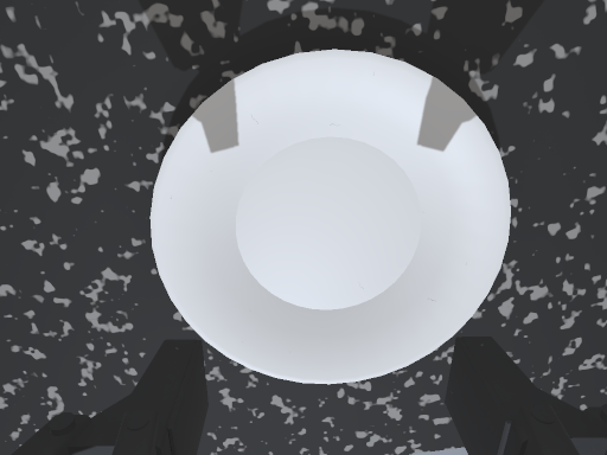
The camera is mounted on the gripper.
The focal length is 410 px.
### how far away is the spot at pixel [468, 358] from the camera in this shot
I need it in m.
About 0.105 m from the camera.

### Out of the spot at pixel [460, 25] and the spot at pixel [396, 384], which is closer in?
The spot at pixel [460, 25], by the look of it.

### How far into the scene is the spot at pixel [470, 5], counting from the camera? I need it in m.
Close to 0.162 m.

